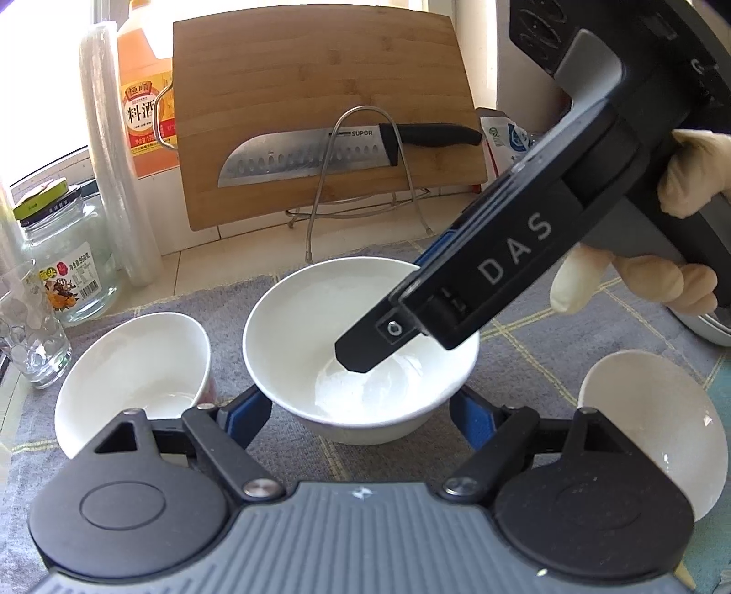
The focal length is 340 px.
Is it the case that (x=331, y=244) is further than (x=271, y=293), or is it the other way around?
(x=331, y=244)

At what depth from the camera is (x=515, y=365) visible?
0.733 ft

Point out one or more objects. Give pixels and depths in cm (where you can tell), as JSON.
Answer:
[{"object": "grey cloth", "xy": [571, 347], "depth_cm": 23.2}, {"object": "drinking glass", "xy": [28, 329]}, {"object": "bamboo cutting board", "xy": [320, 110], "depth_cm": 31.3}, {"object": "wire rack", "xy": [361, 183]}, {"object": "glass jar", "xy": [69, 256]}, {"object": "steel knife", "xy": [320, 153], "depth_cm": 31.8}]

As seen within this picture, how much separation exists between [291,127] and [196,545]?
1.142ft

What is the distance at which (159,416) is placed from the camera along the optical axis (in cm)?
19.3

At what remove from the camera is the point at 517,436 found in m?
0.079

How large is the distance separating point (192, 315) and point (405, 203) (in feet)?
1.063

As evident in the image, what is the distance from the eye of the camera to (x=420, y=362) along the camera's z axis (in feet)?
0.567

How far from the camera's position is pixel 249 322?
0.155 meters

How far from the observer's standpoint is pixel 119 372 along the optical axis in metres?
0.180

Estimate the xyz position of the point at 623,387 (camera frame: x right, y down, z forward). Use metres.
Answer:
(0.158, 0.049, 0.159)

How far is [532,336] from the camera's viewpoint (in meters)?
0.246

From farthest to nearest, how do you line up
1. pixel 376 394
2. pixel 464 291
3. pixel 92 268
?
1. pixel 92 268
2. pixel 376 394
3. pixel 464 291

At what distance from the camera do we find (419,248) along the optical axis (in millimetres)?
360

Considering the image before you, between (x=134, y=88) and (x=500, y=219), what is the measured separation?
1.376 feet

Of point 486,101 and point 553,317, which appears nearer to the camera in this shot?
point 553,317

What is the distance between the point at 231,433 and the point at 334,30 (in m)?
0.405

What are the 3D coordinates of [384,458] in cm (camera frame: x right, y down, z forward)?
(1.2, 8.4, 17.6)
